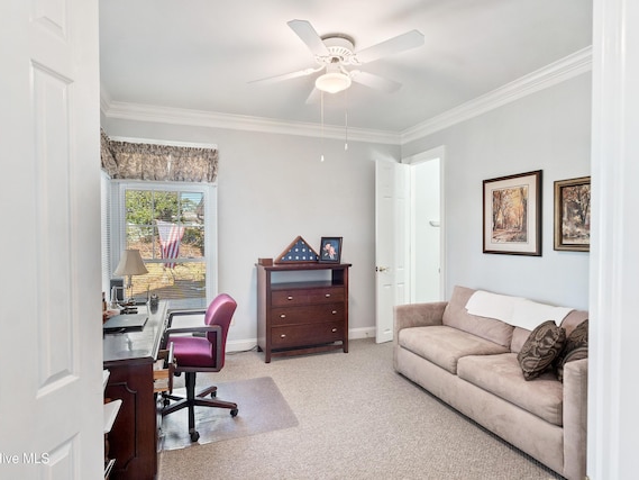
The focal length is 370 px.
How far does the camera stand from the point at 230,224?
4.18m

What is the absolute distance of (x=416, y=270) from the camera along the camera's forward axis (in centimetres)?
513

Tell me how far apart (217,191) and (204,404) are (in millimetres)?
2278

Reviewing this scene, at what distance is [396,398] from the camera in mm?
3091

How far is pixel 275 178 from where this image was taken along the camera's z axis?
14.3 feet

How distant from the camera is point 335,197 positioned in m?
4.68

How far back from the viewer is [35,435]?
868mm

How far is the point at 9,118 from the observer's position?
808 mm

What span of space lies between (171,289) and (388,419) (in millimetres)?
2633

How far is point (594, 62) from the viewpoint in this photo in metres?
0.66

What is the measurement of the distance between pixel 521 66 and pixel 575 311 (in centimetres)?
193

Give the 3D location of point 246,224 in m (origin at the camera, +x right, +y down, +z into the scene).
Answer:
(-0.85, -0.18, 4.25)

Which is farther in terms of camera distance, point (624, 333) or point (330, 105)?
point (330, 105)

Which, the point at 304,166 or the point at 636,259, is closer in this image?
the point at 636,259

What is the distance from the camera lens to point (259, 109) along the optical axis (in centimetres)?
390

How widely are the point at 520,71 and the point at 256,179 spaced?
2.76 meters

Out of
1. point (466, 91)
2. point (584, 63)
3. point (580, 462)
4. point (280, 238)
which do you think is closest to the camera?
point (580, 462)

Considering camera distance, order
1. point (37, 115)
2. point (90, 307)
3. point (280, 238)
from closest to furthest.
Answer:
point (37, 115) → point (90, 307) → point (280, 238)

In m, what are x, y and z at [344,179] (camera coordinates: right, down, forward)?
(0.31, -0.78, 4.73)

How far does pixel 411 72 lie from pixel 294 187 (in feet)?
6.27

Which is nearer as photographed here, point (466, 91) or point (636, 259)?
point (636, 259)

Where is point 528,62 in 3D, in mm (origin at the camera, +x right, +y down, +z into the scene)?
(1620, -1379, 2913)

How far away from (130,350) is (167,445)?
2.79 feet
